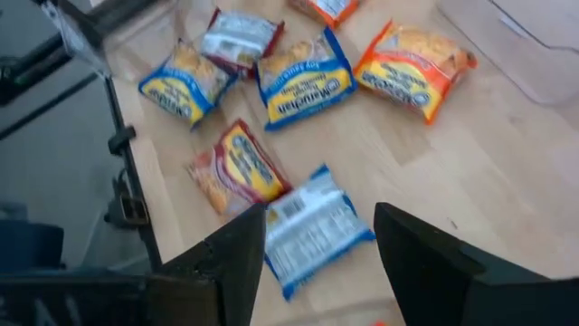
Starting at the blue soy sauce packet seen at (317, 229) and applying the offset to the orange packet seen at (414, 62) twice, on which side of the orange packet seen at (414, 62) do you land, right or left?
Answer:
right
The orange packet seen at (414, 62) would end up on which side, right or left, if the picture were turned through 180°?
Answer:
left
Treating the picture as a map oriented with north at the top, which is further south: the orange packet seen at (414, 62) or the blue soy sauce packet seen at (317, 229)?
Answer:
the blue soy sauce packet
